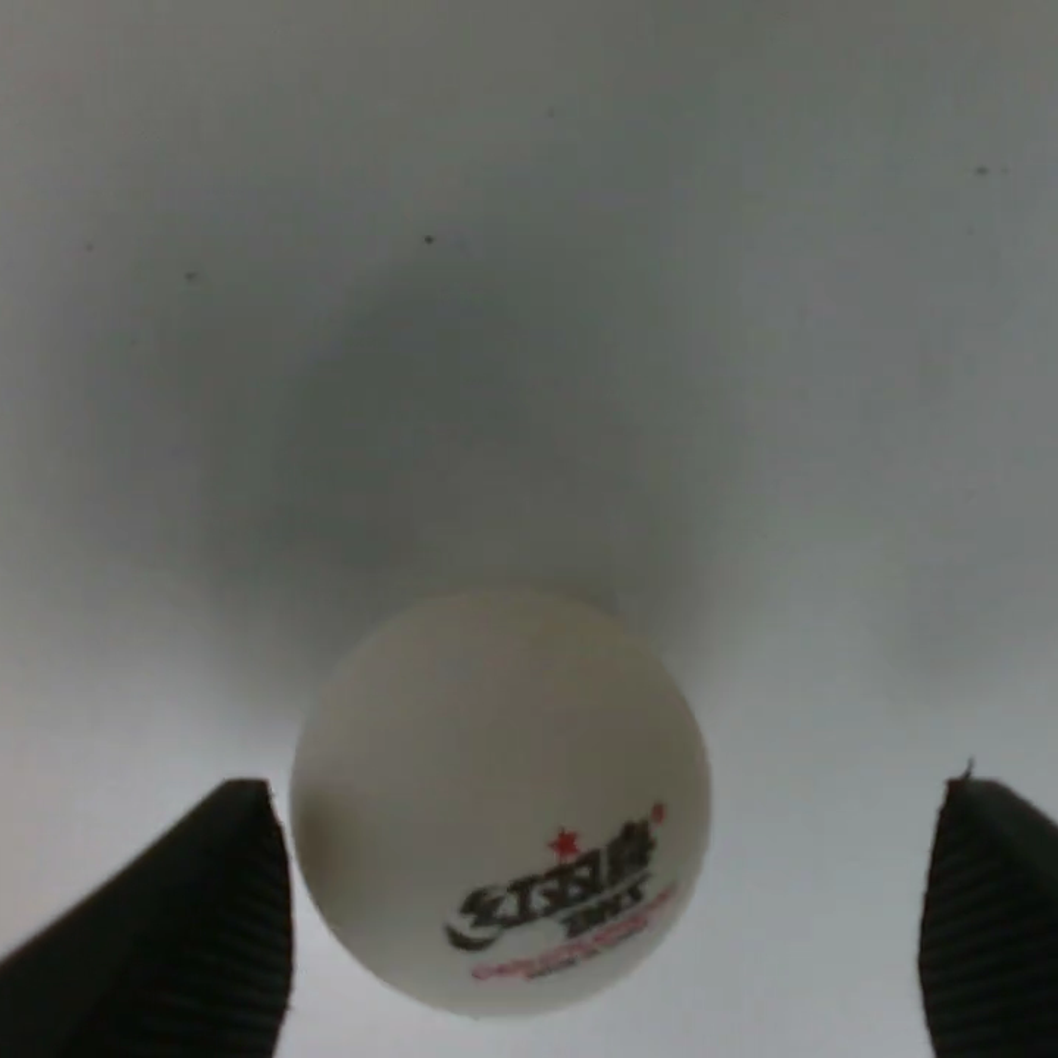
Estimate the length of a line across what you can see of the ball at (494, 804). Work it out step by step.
Actual span ≈ 3.8 cm
Edges: (291, 804), (709, 804)
Span in the image = 709 - 291 = 418 px
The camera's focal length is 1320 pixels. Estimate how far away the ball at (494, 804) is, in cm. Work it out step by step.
Depth = focal length × actual span / span in the image = 1320 × 3.8 / 418 = 12.0 cm
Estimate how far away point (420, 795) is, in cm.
11.2
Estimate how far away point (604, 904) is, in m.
0.112
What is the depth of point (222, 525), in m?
0.143
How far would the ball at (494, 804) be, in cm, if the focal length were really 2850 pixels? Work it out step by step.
Depth = focal length × actual span / span in the image = 2850 × 3.8 / 418 = 25.9 cm
